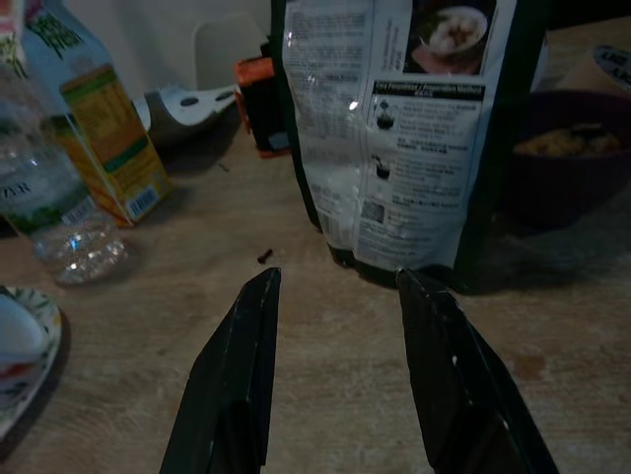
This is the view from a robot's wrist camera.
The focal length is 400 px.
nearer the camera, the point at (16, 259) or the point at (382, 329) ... point at (382, 329)
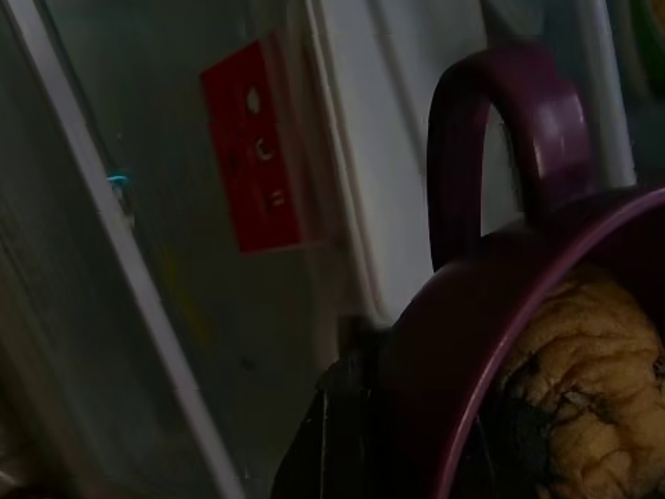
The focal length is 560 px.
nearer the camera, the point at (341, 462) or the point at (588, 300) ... point at (341, 462)
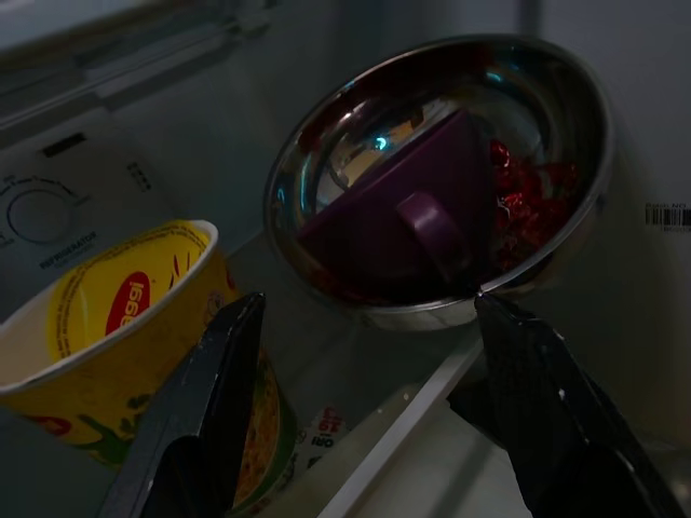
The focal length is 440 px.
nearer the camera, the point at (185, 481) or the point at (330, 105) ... point at (185, 481)
